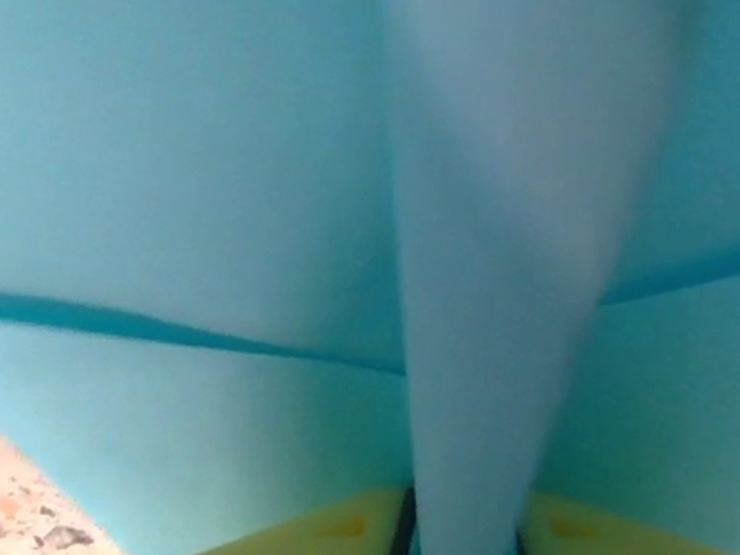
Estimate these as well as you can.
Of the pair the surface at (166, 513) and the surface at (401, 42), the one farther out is the surface at (166, 513).
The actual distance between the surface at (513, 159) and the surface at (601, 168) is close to 1 cm.
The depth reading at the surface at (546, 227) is 8 cm.
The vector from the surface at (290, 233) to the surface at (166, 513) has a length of 4 cm.
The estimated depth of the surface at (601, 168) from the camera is 8 cm.
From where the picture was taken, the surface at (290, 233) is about 8 cm away.
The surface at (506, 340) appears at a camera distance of 8 cm.
